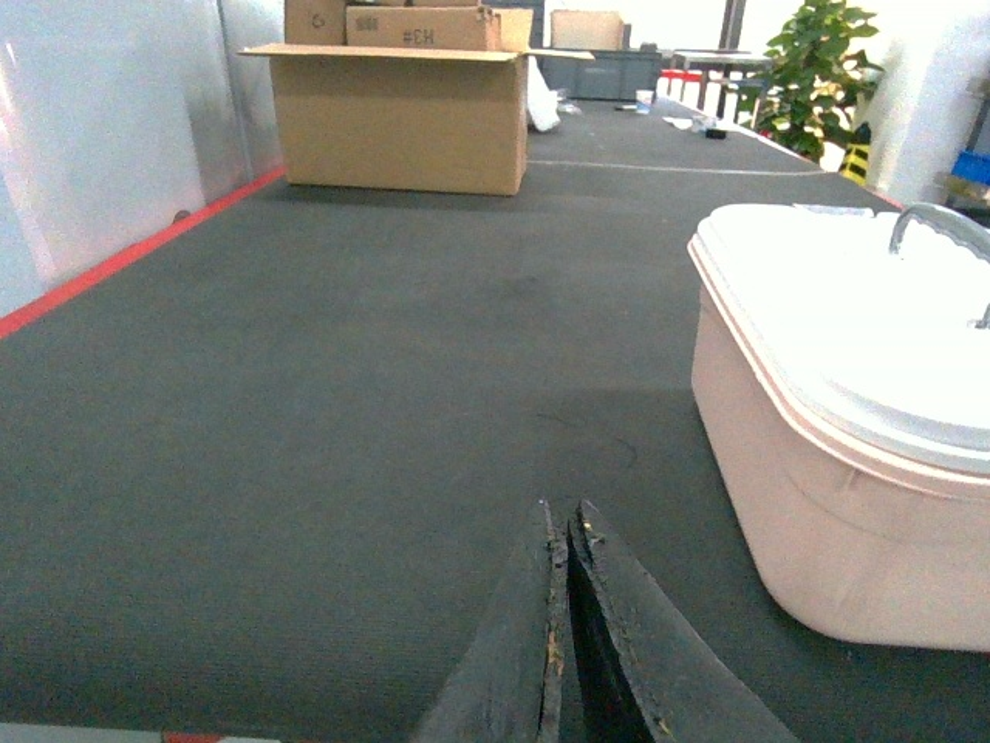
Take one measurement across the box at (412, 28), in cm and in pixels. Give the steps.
True span ~ 27.4 cm
Opposite edges: (347, 28), (498, 28)
Apparent span = 498 - 347 = 151 px
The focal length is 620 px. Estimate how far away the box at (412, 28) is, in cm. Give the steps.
Depth = focal length * true span / apparent span = 620 * 27.4 / 151 = 112.5 cm
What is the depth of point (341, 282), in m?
0.80
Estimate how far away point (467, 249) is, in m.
0.92
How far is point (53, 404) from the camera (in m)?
0.53
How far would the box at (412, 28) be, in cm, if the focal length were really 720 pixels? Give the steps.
Depth = focal length * true span / apparent span = 720 * 27.4 / 151 = 130.6 cm
